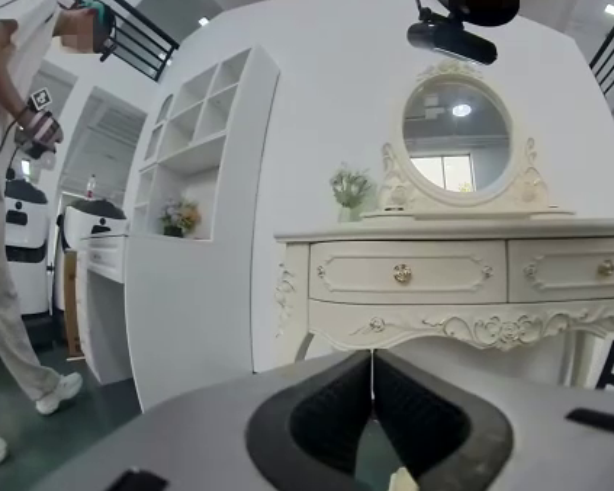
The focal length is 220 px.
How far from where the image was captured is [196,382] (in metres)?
0.814

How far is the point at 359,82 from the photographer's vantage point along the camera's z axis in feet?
3.033

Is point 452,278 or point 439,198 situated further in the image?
point 439,198

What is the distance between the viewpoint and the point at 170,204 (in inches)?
51.51

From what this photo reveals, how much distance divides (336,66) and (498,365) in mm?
1653

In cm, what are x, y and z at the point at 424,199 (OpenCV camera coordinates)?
(42.5, -17.1, 70.9)

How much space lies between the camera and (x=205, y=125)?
1.176 meters

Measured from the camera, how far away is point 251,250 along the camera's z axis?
1147 mm

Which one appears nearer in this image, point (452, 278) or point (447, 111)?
point (452, 278)

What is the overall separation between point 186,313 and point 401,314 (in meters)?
0.798

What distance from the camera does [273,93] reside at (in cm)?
122.8

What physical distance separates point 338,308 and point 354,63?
125.1cm

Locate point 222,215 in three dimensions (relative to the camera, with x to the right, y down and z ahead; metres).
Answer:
(-0.379, -0.129, 0.986)

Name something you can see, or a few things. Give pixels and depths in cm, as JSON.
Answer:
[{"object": "white dressing table", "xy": [482, 273], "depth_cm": 30.5}]

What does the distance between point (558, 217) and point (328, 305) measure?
770 mm

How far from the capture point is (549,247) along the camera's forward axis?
235 millimetres

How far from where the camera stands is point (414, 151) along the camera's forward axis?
2.474 feet

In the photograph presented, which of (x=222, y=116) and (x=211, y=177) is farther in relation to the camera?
(x=211, y=177)
